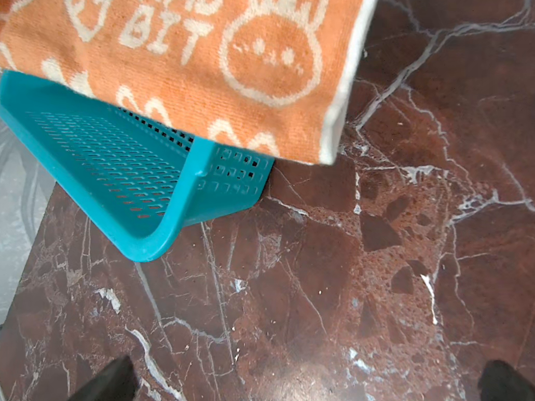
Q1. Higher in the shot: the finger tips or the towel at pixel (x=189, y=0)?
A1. In the shot, the towel at pixel (x=189, y=0) appears higher than the finger tips.

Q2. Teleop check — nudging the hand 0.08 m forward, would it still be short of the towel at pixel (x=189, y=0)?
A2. Yes

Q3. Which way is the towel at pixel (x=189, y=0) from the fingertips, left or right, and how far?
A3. It's 0.058 m to the left.

